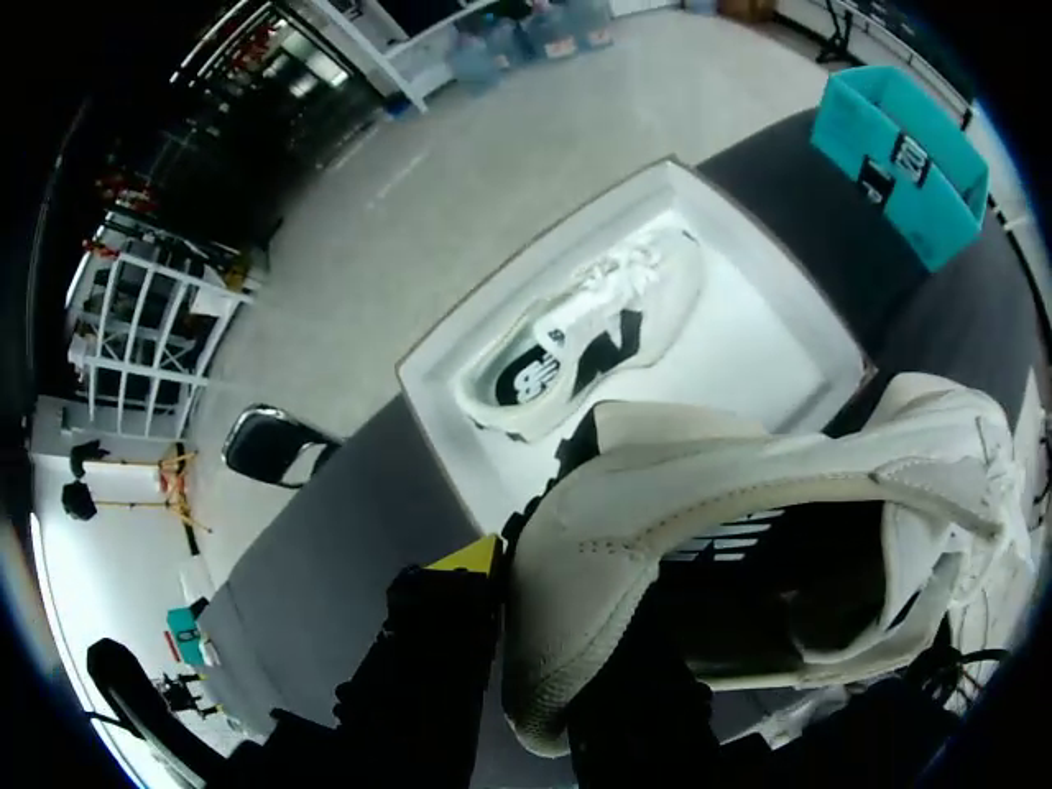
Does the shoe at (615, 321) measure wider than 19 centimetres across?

No.

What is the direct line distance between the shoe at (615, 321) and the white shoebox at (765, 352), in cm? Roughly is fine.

18 centimetres.

